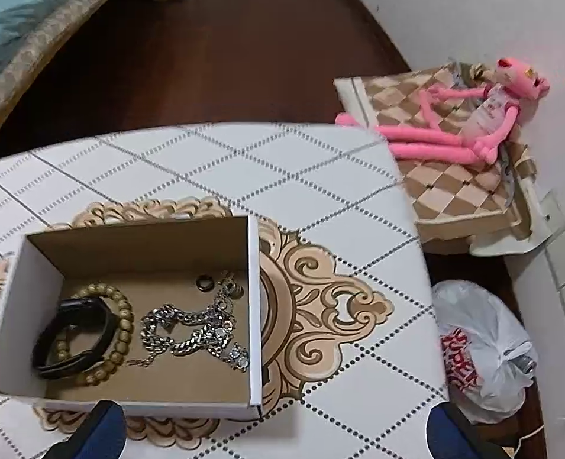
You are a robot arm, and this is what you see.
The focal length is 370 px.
Judging by eye, the spot at (483, 245) is 62 cm from the camera.
Measured from the camera, the closer of the spot at (241, 280) and the spot at (54, 125) is the spot at (241, 280).
The distance between the lens and the spot at (200, 439) is 21 cm.
Comparing the spot at (523, 383) and the spot at (55, 181), the more distant object is the spot at (523, 383).
The spot at (349, 86) appears at a camera distance of 83 cm.
